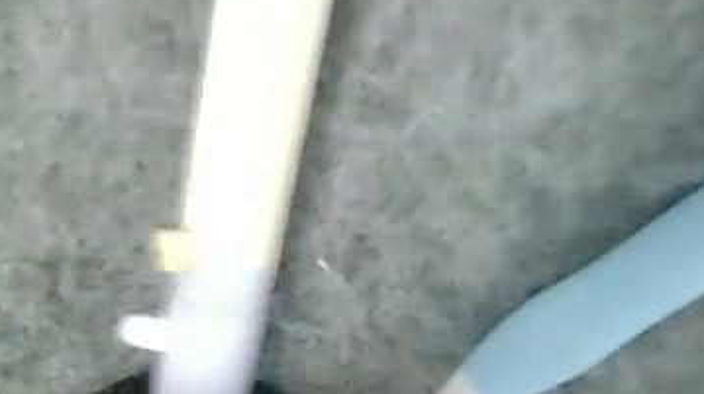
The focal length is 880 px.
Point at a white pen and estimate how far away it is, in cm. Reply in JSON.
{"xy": [261, 95], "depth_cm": 9.5}
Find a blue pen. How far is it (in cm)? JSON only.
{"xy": [683, 271], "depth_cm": 10.7}
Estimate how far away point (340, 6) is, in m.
0.100
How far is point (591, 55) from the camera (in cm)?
10.3
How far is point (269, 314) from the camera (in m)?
0.116
